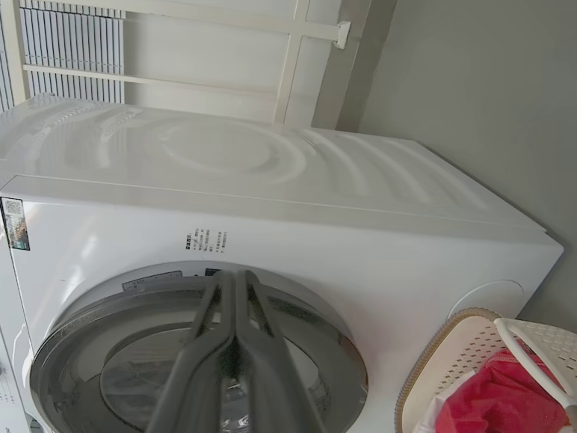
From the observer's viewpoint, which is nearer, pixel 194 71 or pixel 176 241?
pixel 176 241

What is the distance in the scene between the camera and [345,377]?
0.49 meters

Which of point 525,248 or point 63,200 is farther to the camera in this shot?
point 525,248

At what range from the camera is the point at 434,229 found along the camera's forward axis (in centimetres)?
46.5

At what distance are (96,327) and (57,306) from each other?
83 mm

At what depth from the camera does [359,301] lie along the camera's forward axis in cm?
49.5

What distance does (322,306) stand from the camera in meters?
0.45

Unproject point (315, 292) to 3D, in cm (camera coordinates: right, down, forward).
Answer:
(3.2, 9.5, 47.8)

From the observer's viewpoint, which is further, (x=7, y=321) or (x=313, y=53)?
(x=313, y=53)

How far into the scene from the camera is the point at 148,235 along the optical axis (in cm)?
40.5

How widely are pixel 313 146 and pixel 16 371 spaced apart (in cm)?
56.5

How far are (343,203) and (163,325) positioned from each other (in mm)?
264

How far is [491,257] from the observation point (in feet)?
1.59

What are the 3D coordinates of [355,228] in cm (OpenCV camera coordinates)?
(7.4, 1.4, 44.0)

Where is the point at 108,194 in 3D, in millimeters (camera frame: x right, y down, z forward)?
(-199, -25, 383)

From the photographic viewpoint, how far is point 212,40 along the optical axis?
1.04 metres

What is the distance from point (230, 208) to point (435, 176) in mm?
333

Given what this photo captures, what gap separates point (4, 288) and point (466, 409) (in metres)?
0.55

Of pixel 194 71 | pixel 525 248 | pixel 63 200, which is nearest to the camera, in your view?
pixel 63 200

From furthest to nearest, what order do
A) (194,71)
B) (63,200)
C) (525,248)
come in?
(194,71) → (525,248) → (63,200)

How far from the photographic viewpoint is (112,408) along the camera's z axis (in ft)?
1.68

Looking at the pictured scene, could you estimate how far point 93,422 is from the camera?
504 millimetres

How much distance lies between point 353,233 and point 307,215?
0.183ft
